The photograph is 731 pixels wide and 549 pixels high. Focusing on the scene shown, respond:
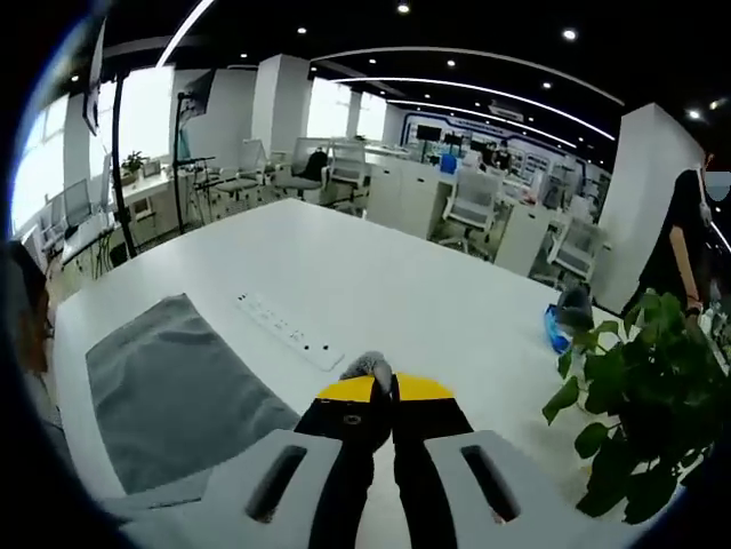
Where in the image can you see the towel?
(170, 395)

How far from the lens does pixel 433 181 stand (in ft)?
7.635

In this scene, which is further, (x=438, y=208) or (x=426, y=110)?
(x=426, y=110)

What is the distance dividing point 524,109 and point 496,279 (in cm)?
618.7

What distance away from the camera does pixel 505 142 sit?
5.269 metres

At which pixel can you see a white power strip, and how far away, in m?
[291,331], 0.419 m

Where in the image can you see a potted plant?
[633,412]

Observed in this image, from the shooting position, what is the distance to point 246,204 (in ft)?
9.807

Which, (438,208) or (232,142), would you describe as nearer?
(438,208)

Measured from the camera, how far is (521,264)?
221.2 centimetres

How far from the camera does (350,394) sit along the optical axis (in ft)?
0.276

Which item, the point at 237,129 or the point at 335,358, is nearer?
the point at 335,358

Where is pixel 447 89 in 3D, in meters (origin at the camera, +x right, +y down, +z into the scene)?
(1.767, -4.558, 4.837)

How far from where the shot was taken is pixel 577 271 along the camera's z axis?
5.707ft

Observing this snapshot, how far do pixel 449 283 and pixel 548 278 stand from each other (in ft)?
7.436

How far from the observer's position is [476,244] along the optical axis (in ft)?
8.656

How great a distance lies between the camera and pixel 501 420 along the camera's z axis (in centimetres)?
29.8

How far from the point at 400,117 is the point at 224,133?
475.2cm

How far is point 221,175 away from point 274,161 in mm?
927

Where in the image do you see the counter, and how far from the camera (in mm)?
(434, 297), 570 mm

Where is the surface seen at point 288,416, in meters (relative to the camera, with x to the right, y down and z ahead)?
(-0.127, 0.211, 0.275)
